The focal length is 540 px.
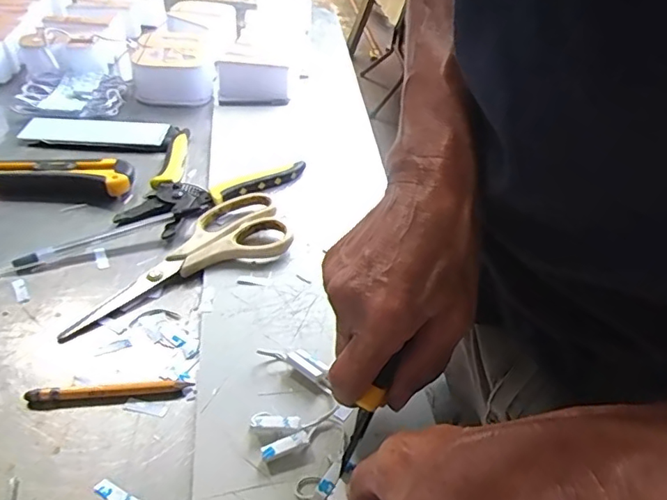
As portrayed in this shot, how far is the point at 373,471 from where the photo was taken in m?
0.231

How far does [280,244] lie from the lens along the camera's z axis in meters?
0.426

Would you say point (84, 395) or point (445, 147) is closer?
point (445, 147)

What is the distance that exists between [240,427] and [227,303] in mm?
102

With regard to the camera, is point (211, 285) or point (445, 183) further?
point (211, 285)

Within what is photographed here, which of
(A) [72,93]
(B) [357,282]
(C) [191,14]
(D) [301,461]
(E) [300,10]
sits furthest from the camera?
(E) [300,10]

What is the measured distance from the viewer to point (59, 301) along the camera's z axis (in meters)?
0.394

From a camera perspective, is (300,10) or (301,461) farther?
(300,10)

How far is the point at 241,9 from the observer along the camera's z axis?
858 mm

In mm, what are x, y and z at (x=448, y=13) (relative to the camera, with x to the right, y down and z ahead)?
(70, -143, 320)

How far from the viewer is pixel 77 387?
33.5cm

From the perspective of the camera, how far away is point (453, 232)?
27.1 cm

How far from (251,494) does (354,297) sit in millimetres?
119

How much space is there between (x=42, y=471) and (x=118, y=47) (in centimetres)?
59.2

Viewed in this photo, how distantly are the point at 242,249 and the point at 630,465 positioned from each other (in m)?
0.307

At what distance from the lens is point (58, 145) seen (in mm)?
552

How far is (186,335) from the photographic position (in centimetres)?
36.9

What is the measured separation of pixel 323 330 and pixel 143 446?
130 millimetres

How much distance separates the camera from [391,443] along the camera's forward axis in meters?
0.229

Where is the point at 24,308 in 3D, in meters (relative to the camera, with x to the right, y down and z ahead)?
(-0.211, 0.040, 0.385)

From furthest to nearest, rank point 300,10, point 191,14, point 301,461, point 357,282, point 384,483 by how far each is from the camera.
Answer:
point 300,10, point 191,14, point 301,461, point 357,282, point 384,483

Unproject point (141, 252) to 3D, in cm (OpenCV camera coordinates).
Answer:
(-15.1, 0.2, 43.8)

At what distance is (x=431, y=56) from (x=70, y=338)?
290mm
